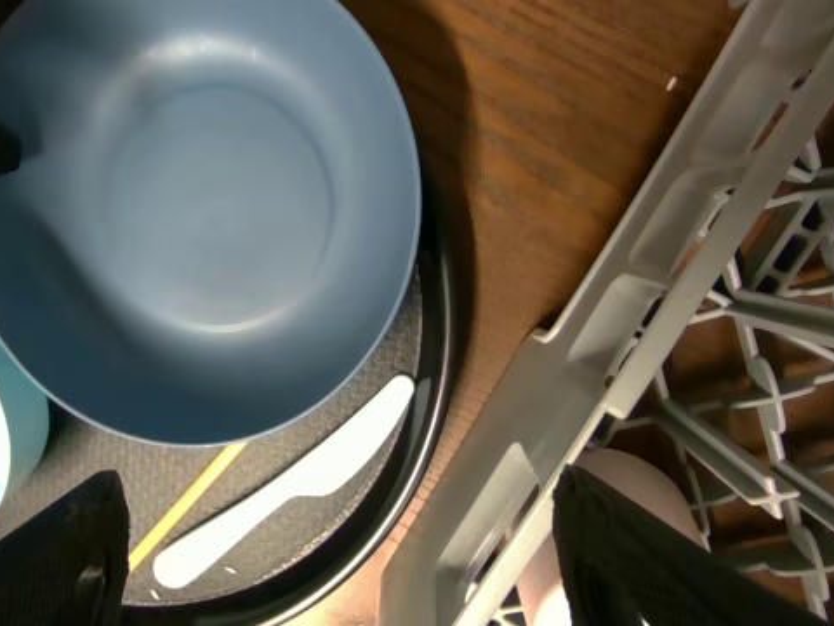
Suppose a check flags an error unless the chopstick seen at (162, 531) sits right of the gripper from the camera's view. Would the check pass?
Answer:
no
If this photo were mirrored horizontally, on which side of the gripper would the chopstick seen at (162, 531) appear, right or left?
Answer:
right
